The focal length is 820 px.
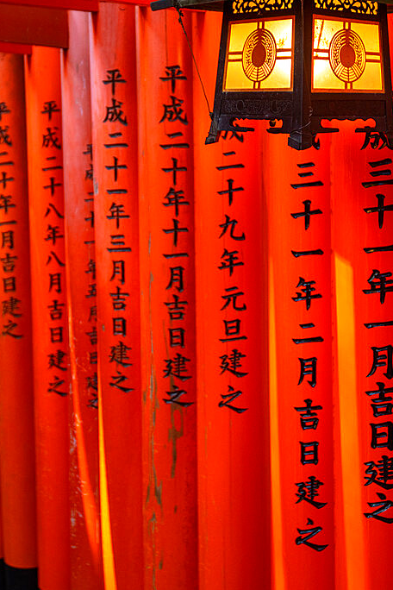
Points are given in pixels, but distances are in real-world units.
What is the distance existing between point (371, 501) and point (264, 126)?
6.05ft

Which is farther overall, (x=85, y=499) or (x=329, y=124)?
(x=85, y=499)

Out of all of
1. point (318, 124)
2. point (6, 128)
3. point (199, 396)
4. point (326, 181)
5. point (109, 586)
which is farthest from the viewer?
point (6, 128)

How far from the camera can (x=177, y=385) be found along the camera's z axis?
14.7ft

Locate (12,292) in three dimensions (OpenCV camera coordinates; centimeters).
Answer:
(-137, -2, 614)

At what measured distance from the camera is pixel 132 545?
505cm

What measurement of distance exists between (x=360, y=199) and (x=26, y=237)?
3411 mm

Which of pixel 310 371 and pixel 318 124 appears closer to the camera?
pixel 318 124

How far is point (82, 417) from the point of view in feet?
17.8

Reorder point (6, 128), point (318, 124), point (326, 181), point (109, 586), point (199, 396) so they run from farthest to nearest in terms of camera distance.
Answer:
1. point (6, 128)
2. point (109, 586)
3. point (199, 396)
4. point (326, 181)
5. point (318, 124)

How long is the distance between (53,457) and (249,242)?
2.62 metres

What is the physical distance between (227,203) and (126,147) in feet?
3.28

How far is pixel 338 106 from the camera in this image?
2730 mm

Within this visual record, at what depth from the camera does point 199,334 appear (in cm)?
427

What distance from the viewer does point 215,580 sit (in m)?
4.28

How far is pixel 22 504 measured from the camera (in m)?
6.26

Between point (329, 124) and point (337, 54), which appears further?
point (329, 124)

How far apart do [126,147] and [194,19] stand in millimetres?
944

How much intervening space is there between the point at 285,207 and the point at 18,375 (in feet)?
10.5

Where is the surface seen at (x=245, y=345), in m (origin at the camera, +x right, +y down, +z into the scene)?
(0.25, 0.25, 4.14)

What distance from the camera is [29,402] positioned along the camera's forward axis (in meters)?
6.27

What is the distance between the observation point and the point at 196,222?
427 cm

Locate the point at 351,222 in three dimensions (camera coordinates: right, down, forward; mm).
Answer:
(660, -310, 3455)
